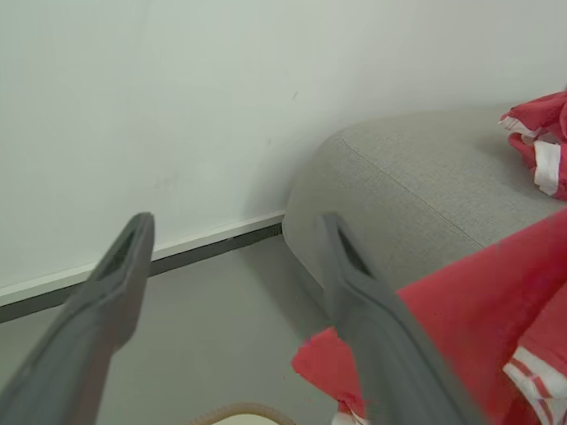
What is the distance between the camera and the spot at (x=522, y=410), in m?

About 0.193 m.

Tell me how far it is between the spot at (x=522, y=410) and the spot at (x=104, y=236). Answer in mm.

532 mm or so.

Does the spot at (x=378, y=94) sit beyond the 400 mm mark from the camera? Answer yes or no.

yes

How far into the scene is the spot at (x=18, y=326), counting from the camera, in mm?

545 mm, roughly.

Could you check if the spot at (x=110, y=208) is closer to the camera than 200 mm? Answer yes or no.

no

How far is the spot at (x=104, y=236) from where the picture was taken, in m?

The depth is 0.572 m.

